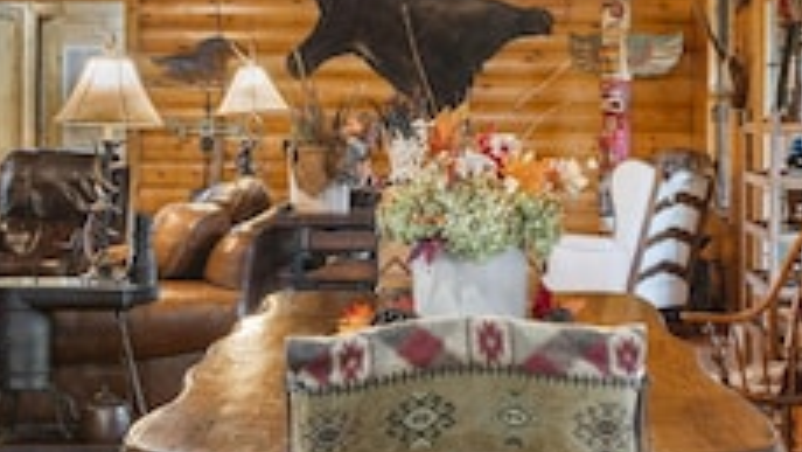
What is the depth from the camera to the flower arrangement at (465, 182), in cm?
282.6
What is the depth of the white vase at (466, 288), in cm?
284.2
